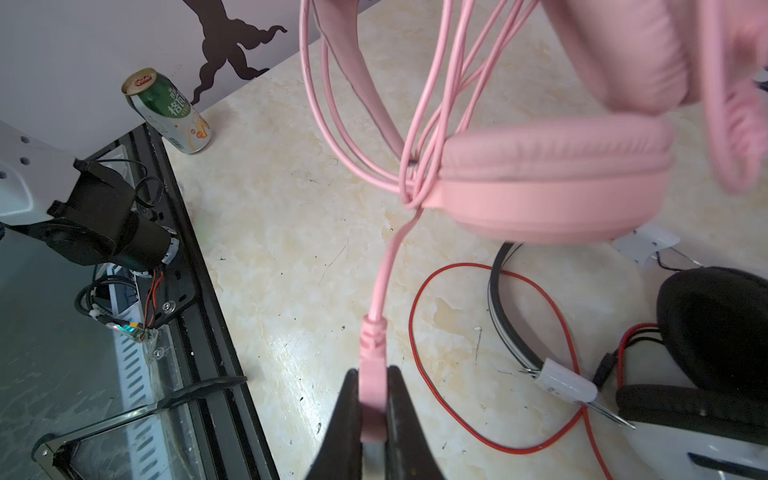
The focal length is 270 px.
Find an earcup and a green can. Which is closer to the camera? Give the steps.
Earcup: pixel (678, 407), depth ≈ 17.1 cm
Green can: pixel (156, 99), depth ≈ 38.9 cm
Comparison: 17.1 < 38.9
Closer: earcup
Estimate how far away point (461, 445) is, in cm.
24.2
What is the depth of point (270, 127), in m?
0.47
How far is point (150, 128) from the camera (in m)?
0.53
